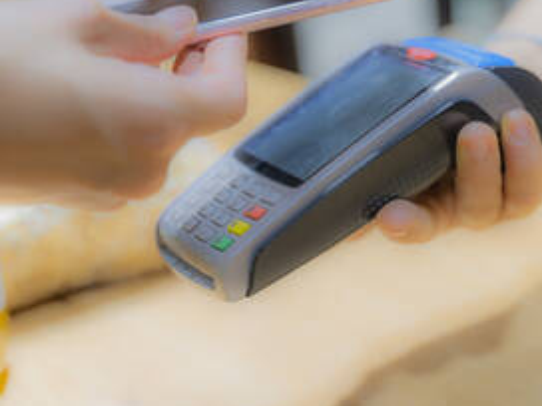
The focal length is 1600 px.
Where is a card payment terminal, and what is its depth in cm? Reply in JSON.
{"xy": [337, 162], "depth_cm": 62.1}
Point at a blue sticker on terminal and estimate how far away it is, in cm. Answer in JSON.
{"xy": [461, 52], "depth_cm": 67.0}
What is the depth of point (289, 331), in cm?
69.5
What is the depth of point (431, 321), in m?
0.69
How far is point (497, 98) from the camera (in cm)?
65.1
